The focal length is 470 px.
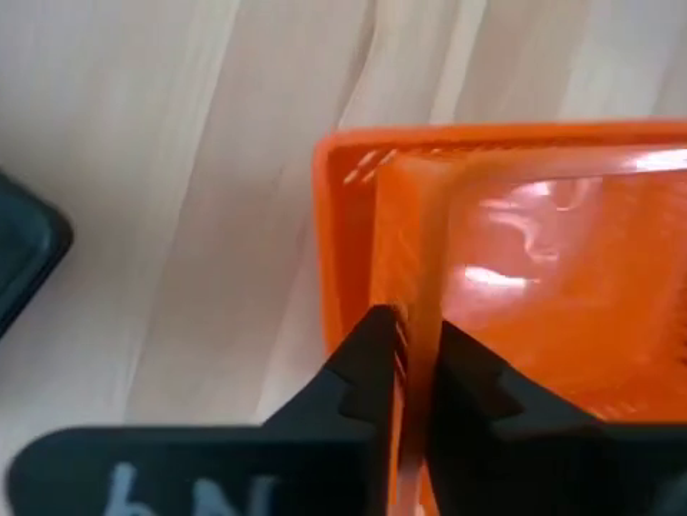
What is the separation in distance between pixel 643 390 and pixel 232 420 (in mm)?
169

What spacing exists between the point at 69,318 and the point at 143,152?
0.064 metres

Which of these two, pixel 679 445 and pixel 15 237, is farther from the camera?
pixel 15 237

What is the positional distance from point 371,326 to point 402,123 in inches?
4.60

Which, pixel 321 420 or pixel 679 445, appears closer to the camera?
pixel 679 445

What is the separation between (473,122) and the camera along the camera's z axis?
19.3cm

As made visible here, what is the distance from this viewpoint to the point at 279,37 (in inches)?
6.75

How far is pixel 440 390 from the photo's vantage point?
0.247 ft

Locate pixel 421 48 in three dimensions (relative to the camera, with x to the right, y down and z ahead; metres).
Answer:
(0.031, -0.084, 0.185)

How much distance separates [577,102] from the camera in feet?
0.669

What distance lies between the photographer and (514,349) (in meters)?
0.183

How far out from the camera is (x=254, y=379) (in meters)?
0.180

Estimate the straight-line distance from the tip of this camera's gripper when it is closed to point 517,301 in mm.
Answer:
89

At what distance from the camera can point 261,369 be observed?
0.590 ft

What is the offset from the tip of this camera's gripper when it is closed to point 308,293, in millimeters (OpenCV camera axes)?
(-25, -5, 73)

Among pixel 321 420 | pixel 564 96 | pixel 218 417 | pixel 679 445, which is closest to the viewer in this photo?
pixel 679 445

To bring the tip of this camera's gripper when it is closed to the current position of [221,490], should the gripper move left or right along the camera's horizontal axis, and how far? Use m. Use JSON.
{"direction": "left", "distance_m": 0.021}

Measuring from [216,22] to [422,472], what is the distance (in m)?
0.160

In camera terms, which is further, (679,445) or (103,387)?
(103,387)

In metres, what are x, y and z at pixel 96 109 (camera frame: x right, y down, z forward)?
(-0.085, -0.051, 0.159)

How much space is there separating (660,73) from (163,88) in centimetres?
22.0

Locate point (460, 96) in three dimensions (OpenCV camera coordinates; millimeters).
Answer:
(48, -67, 190)

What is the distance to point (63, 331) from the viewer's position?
0.162m

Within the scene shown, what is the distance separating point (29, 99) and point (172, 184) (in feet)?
0.172

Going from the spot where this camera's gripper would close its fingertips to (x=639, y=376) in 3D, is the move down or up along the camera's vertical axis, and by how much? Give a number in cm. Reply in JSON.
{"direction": "down", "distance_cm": 3.2}

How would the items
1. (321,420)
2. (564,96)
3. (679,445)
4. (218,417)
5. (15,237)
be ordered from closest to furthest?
1. (679,445)
2. (321,420)
3. (15,237)
4. (218,417)
5. (564,96)

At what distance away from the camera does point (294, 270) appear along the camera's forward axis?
0.590 ft
